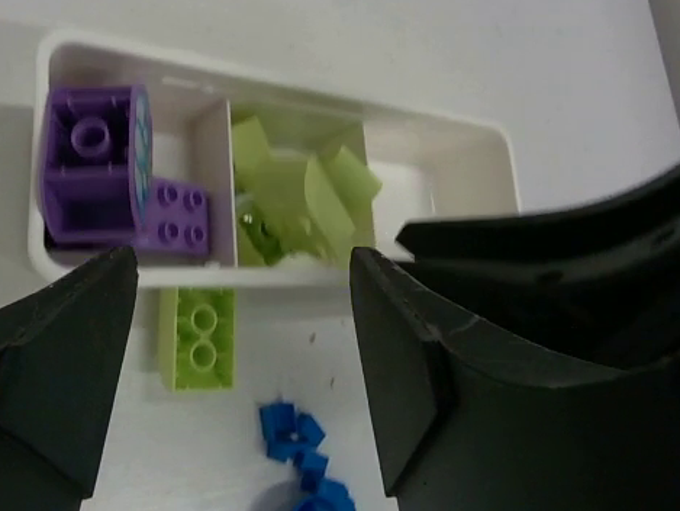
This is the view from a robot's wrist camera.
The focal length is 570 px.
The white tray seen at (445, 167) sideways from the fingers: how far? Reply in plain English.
With respect to the gripper tips, the lateral displacement of the white tray seen at (445, 167) is 125 millimeters right.
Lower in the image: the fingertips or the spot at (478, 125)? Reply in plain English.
In the image, the fingertips appear lower than the spot at (478, 125).
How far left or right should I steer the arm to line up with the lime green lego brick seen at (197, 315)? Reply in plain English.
The left-right offset of the lime green lego brick seen at (197, 315) with respect to the end effector is 29 millimeters left.
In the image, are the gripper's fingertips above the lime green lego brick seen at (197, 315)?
Yes.
